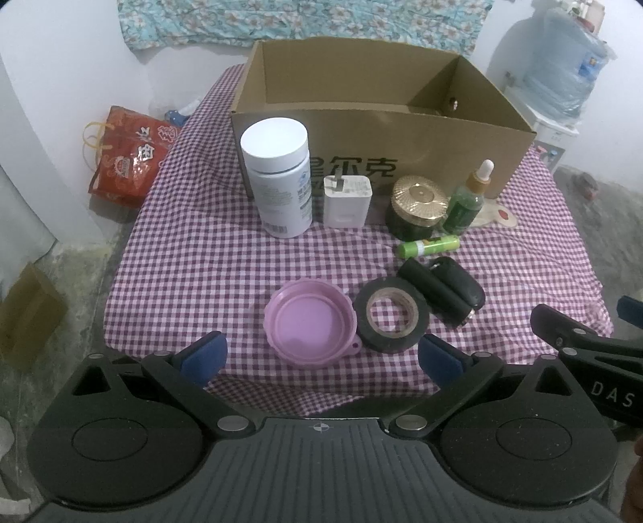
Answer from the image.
Give the depth of the surface at column 124, row 202 relative to the camera.
Options: 39.7 inches | 59.3 inches | 26.6 inches | 17.8 inches
26.6 inches
Tell me the distance from the viewpoint to the surface at column 113, row 115.
Options: 11.9 inches | 25.6 inches
25.6 inches
Find the distance between the surface at column 96, row 270 and the camera.
Options: 14.6 inches | 31.0 inches | 6.9 inches
31.0 inches
please estimate depth for the surface at column 452, row 213
Options: 5.8 inches | 3.1 inches | 11.0 inches
11.0 inches
